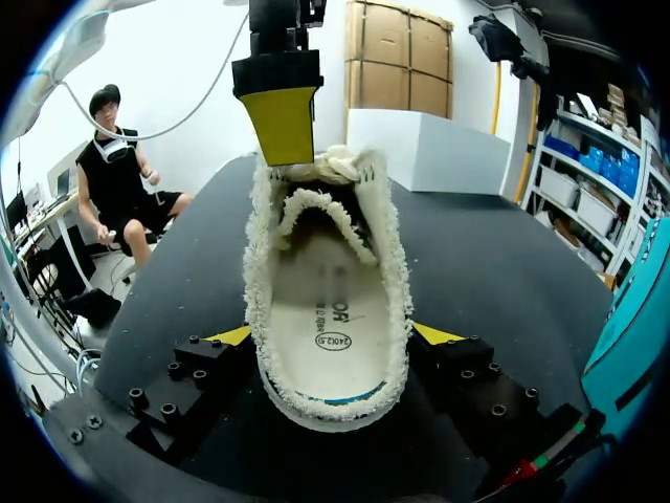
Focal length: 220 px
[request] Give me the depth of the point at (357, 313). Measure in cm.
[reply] 11.7 cm or so.
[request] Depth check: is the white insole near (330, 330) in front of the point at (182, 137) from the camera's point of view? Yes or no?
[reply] yes
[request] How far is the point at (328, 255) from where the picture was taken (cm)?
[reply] I'd say 14.7 cm.
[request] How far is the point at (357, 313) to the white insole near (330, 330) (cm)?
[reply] I get 1.8 cm.
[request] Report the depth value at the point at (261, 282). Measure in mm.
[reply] The depth is 99 mm.
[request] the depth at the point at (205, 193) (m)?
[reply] 0.341 m, roughly.
